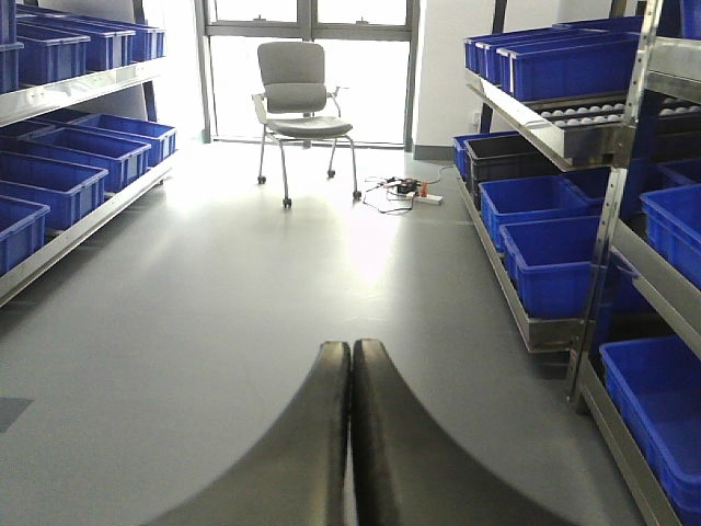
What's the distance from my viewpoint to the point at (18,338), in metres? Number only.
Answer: 1.84
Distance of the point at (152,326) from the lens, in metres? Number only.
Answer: 1.92
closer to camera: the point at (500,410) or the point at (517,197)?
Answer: point at (500,410)
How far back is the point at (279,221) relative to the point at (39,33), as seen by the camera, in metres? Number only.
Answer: 0.79
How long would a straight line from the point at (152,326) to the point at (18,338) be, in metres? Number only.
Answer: 0.43
